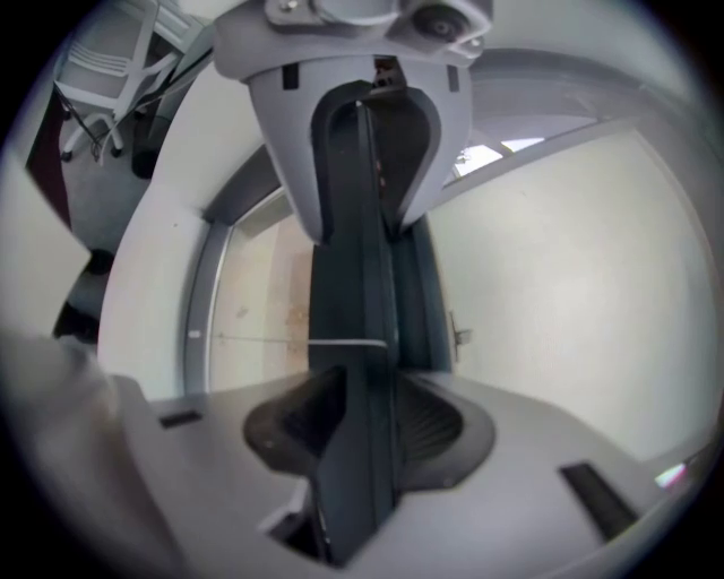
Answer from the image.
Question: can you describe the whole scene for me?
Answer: grey gripper parts with dark pads come in from the top and bottom of a round fisheye view. between them runs a long dark strip, with a big pale panel on the right and a dark-framed opening on the left. a white chair with a slatted back stands on a grey floor in the upper left.

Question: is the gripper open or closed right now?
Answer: it's open.

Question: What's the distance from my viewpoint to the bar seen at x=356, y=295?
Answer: around 0.136 m

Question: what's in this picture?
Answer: a fisheye view past a grey gripper's fingers at a long dark strip between pale panels, with part of a room off to the side.

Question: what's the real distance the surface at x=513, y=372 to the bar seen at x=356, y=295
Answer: around 0.382 m

